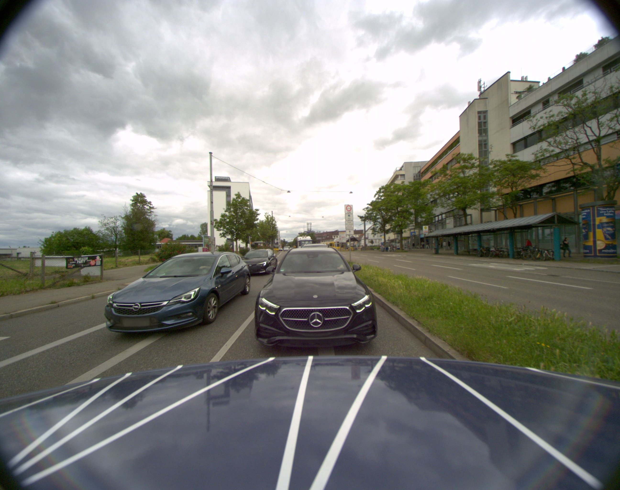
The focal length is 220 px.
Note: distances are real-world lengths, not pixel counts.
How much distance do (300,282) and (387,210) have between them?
140ft

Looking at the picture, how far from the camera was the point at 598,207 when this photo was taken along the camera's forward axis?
14.8 m

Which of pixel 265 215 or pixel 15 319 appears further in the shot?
pixel 265 215

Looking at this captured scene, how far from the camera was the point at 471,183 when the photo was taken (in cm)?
2648

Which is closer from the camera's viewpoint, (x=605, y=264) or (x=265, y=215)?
(x=605, y=264)

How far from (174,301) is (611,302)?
11398mm

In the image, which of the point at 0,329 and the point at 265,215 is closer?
the point at 0,329

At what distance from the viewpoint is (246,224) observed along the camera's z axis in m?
28.3

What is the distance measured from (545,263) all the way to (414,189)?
23203 mm

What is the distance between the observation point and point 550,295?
7057mm

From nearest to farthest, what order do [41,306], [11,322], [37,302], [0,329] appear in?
[0,329], [11,322], [41,306], [37,302]

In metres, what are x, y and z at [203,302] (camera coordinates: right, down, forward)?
(-2.06, 1.05, 4.18)

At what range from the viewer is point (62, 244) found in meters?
36.1

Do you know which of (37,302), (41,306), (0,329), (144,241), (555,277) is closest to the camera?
(0,329)

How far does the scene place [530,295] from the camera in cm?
731

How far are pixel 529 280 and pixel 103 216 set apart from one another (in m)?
61.5

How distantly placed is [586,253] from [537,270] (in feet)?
17.9

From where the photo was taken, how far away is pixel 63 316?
19.0 feet

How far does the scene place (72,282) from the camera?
10389 mm

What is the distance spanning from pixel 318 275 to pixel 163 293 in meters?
3.20

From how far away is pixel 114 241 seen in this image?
43.5 metres

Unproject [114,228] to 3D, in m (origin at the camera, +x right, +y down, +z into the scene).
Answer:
(-39.37, -3.78, 43.50)

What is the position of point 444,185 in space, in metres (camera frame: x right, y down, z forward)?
(19.86, -9.16, 32.42)
